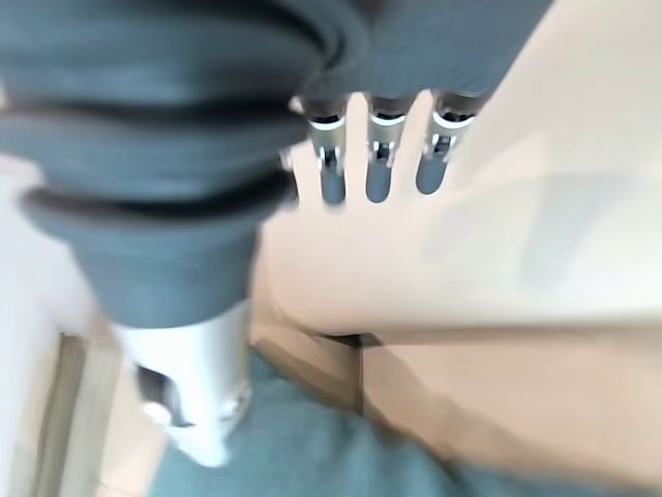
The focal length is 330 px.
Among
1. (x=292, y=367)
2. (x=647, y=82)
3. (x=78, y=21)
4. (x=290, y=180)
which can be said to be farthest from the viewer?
(x=292, y=367)

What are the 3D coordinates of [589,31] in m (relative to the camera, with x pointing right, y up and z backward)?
(0.109, 0.094, -0.128)

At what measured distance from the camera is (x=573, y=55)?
134 millimetres

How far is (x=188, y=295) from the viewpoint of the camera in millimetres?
58

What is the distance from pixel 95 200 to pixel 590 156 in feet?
0.594

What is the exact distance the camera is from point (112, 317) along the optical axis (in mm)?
62

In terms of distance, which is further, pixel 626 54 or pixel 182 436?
pixel 626 54

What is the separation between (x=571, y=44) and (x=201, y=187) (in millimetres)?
168

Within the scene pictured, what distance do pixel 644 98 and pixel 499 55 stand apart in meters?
0.106

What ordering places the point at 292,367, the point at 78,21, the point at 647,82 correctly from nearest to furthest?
the point at 78,21
the point at 647,82
the point at 292,367

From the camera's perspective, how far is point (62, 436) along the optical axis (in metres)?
0.408

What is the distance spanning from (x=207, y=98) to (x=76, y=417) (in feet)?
1.707

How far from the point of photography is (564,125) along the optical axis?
144mm

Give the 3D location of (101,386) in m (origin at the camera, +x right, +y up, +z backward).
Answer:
(-0.281, -0.158, -0.435)

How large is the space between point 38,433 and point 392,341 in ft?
1.429

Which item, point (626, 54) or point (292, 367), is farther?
point (292, 367)

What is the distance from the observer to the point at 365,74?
2.77 inches

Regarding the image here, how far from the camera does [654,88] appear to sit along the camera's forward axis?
0.390 feet

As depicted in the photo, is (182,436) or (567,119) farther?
(567,119)

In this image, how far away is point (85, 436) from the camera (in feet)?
1.376

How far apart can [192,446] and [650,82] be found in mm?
200

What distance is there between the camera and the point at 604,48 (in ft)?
0.416

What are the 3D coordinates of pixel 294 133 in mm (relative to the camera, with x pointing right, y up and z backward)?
(-4, 24, -59)
